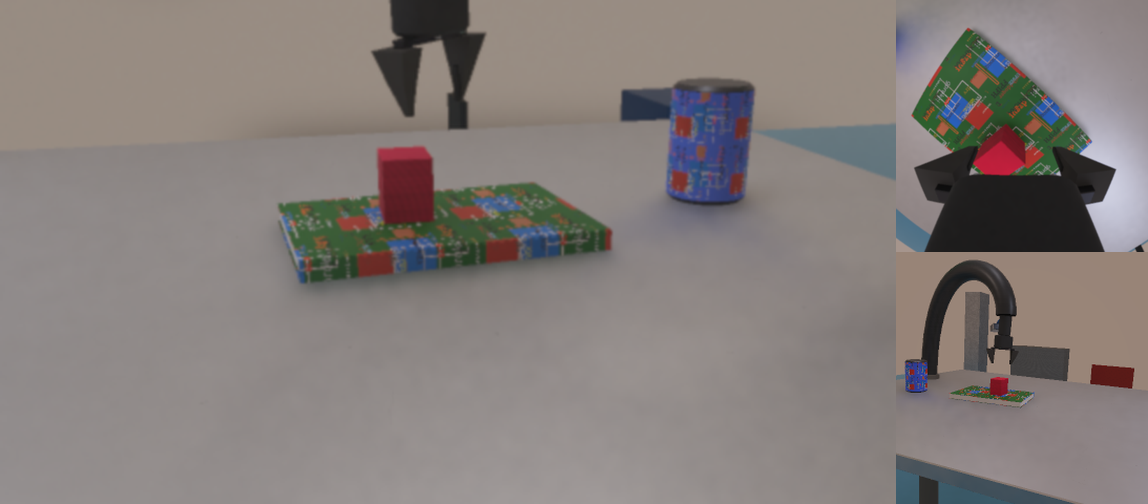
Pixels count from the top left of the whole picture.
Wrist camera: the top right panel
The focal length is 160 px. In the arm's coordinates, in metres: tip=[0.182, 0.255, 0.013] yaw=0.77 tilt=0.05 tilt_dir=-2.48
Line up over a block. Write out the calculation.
Block: at (1001, 153)
Spot straight below the gripper: (1019, 113)
Offset right in the image: about -0.018 m
Offset up in the image: about -0.031 m
Image right, in the arm's axes = (cos(yaw), sin(yaw)) = (cos(0.77), sin(0.77)) = (0.718, 0.696)
Image up, in the arm's axes = (-sin(yaw), cos(yaw)) = (-0.696, 0.718)
Move = offset right * image right + offset up * image up = -0.018 * (0.718, 0.696) + (-0.031) * (-0.696, 0.718) = (0.009, -0.035) m
Goal = tip + move = (0.182, 0.255) + (0.009, -0.035) = (0.191, 0.220) m
Distance to move = sqrt(0.009^2 + (-0.035)^2) = 0.036 m
Lined up before moving (within 0.02 m)? 0.036 >= 0.02, so no
